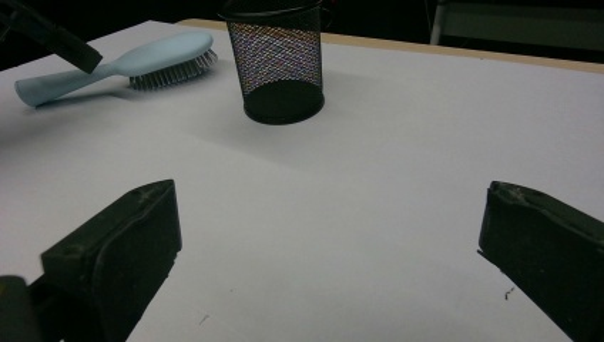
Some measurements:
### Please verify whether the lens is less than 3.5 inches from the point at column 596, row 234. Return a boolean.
true

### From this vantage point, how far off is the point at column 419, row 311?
Around 6.1 inches.

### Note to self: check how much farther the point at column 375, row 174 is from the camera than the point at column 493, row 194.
Looks like 6.0 inches.

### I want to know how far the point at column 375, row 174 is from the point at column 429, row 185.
About 1.5 inches, straight-line.

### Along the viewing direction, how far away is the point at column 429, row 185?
8.6 inches, roughly.

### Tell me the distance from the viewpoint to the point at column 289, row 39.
Estimated at 9.6 inches.

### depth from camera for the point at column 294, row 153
It's 10.2 inches away.

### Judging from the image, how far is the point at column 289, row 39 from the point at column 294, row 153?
roughly 3.6 inches

